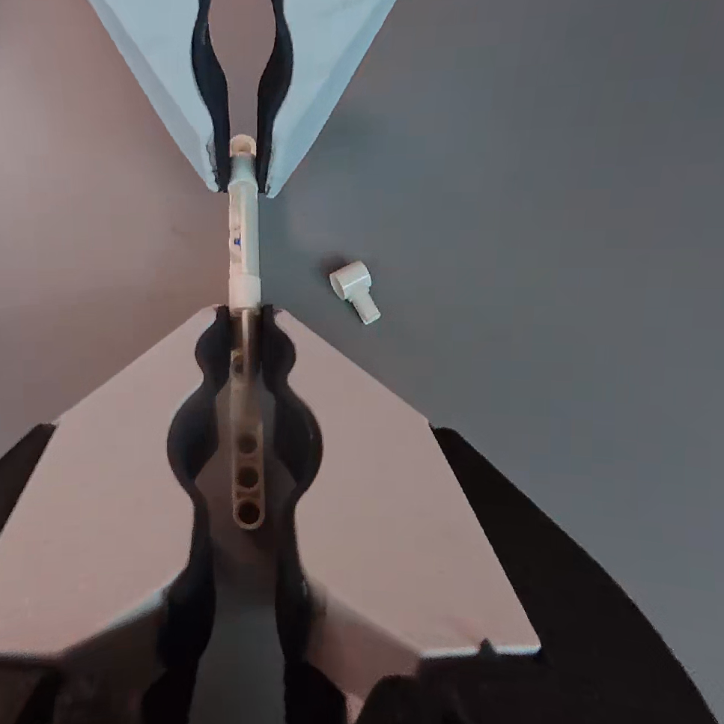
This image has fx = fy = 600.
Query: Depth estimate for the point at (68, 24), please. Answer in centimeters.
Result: 17.0 cm from the camera.
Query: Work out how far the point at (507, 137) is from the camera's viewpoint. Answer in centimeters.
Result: That's 18.3 cm.
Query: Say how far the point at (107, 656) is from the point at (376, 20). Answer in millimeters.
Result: roughly 113 mm
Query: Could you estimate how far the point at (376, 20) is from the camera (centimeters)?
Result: I'd estimate 11.5 cm.
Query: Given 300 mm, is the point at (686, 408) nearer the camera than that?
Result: Yes.
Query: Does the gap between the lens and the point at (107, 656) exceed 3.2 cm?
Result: Yes.
